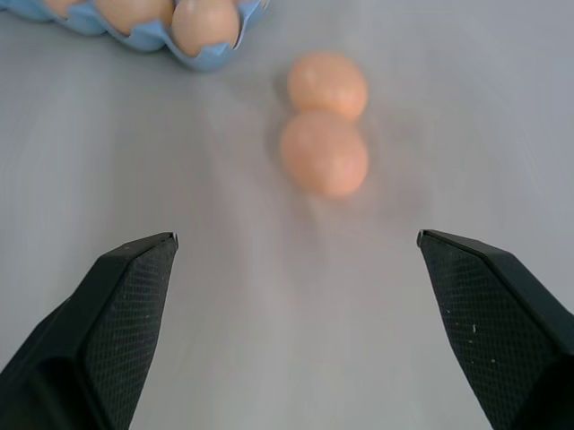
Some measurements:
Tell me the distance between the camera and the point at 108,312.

6.2 cm

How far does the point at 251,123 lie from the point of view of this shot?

22.4 cm

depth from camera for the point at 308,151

19.6 cm

